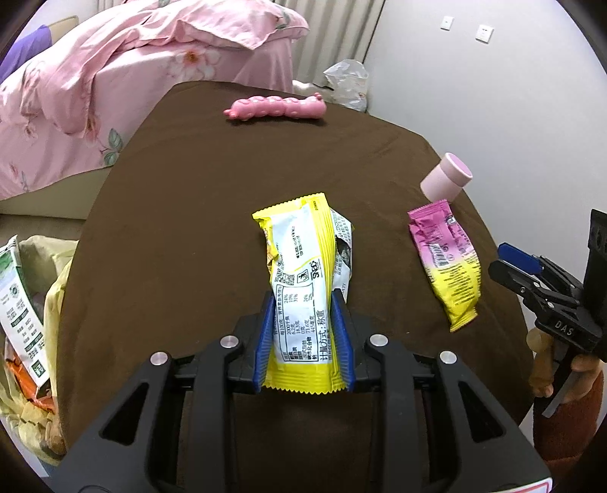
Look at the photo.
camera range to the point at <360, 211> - 22.0 cm
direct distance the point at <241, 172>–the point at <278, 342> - 15.5 cm
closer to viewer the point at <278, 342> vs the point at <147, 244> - the point at <278, 342>
